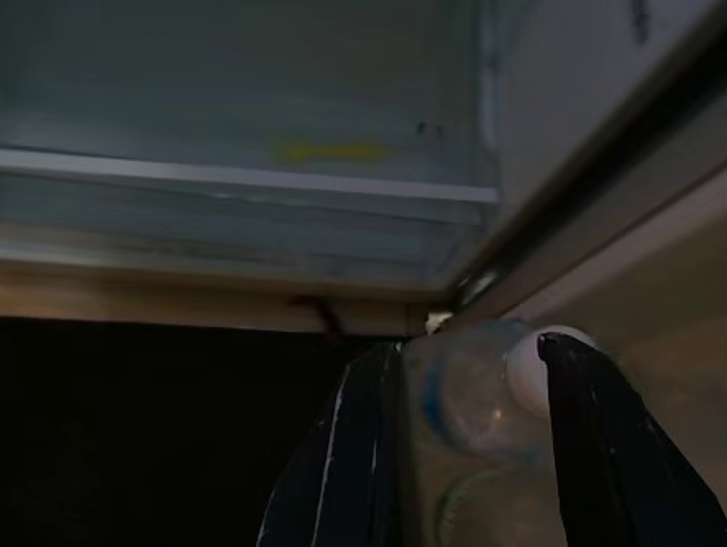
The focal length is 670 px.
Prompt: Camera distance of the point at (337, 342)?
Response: Approximately 76.2 centimetres.

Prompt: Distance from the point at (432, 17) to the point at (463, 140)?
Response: My estimate is 14.5 centimetres.

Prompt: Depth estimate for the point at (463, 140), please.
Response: The point at (463, 140) sits about 58.3 centimetres away.

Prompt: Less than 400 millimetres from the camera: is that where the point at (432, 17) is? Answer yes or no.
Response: No

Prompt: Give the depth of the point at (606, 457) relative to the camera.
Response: Estimated at 7.5 centimetres.

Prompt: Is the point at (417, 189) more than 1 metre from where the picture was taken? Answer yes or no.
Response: No

